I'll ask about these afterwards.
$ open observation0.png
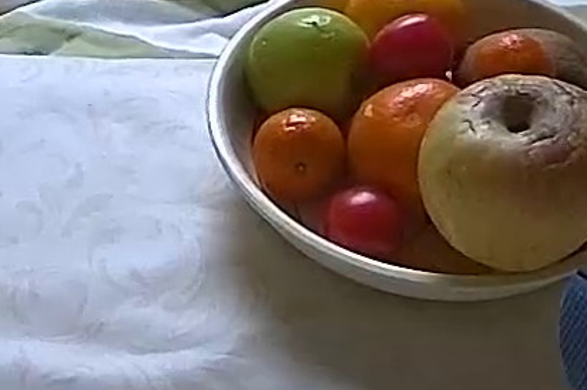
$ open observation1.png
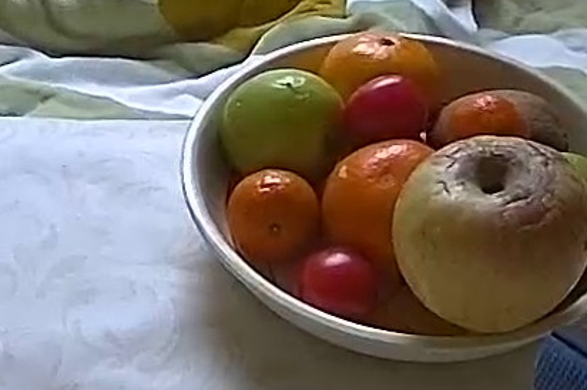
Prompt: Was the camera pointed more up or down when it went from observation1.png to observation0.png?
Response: down

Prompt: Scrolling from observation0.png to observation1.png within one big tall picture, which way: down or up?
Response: up

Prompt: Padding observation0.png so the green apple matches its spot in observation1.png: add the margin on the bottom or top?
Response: top

